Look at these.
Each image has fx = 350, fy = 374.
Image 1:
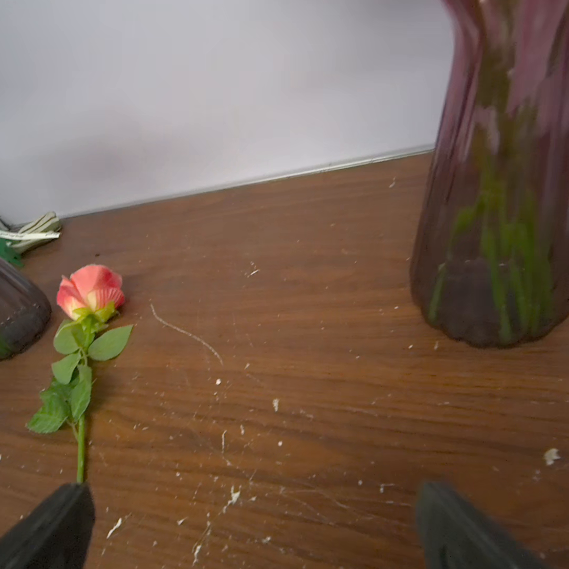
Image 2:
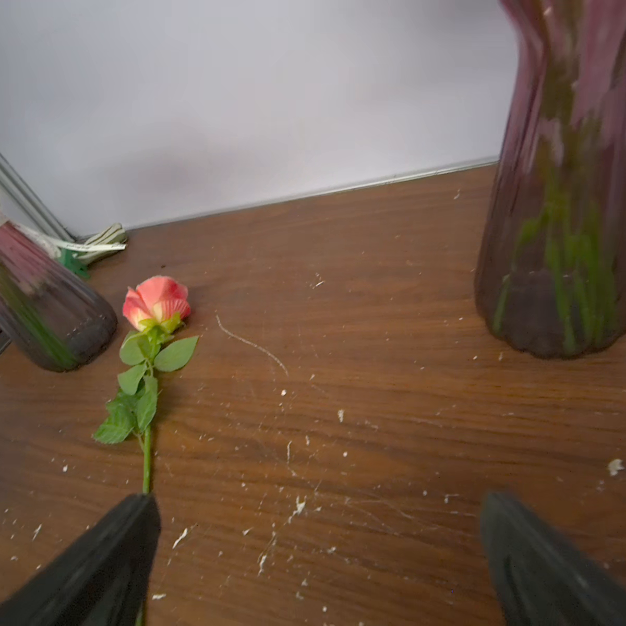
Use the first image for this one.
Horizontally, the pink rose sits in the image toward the left.
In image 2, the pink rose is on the left.
